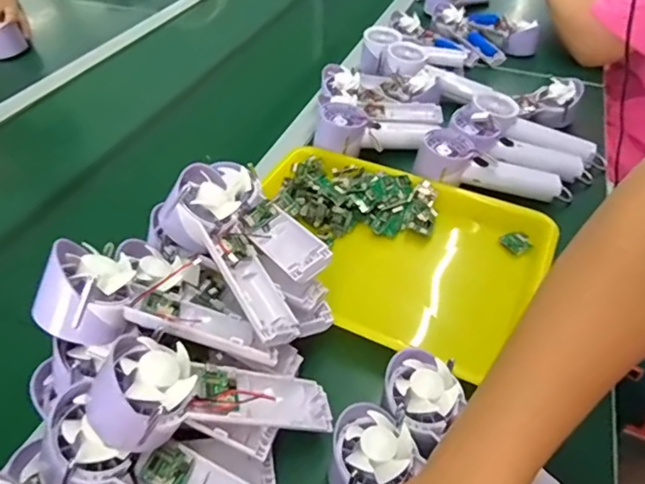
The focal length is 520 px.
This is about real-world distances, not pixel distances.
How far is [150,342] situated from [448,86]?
0.610 meters

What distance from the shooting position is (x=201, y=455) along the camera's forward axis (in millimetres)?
366

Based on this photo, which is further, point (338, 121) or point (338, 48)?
point (338, 48)

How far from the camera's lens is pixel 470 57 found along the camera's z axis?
2.871ft

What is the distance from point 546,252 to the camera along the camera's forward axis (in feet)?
1.859

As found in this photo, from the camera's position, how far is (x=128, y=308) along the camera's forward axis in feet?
1.180

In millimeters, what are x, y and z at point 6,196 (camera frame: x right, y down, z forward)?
(-568, -82, 931)

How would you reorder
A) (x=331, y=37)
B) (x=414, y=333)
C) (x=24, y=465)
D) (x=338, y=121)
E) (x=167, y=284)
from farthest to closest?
1. (x=331, y=37)
2. (x=338, y=121)
3. (x=414, y=333)
4. (x=167, y=284)
5. (x=24, y=465)

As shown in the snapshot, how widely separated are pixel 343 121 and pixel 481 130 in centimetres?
17.5

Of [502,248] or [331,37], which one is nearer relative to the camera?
[502,248]

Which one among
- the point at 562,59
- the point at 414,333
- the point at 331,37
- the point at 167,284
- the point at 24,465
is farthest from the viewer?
the point at 331,37

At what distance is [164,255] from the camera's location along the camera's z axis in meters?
0.456

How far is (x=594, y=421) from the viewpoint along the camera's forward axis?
413 millimetres

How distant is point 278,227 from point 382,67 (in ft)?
1.545

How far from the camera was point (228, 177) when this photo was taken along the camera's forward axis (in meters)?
0.515

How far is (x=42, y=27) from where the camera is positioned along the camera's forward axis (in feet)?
3.832

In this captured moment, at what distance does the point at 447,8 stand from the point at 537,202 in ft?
1.673

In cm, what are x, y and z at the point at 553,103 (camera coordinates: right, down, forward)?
(32.8, -19.6, 73.7)

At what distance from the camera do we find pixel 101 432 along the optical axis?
0.325 m

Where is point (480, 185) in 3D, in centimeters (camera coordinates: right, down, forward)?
(19.2, -6.9, 62.8)

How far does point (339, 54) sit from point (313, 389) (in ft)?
5.821

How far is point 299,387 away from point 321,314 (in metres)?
0.070

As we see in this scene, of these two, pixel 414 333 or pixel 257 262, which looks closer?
pixel 257 262
